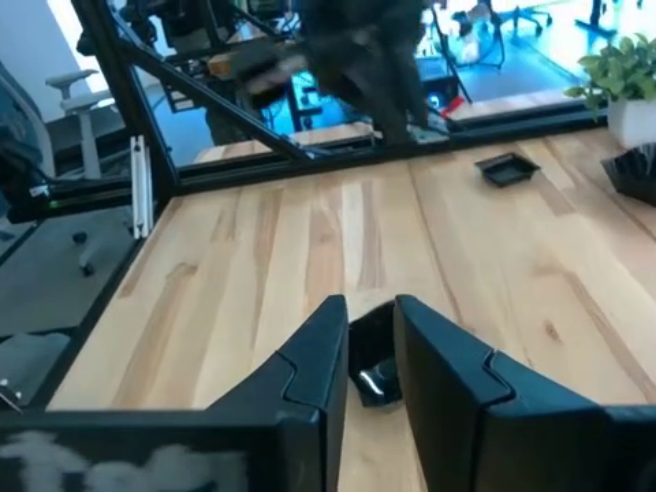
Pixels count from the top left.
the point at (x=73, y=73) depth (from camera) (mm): 2220
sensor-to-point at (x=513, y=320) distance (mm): 383
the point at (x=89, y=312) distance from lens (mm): 507
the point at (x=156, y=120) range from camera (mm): 654
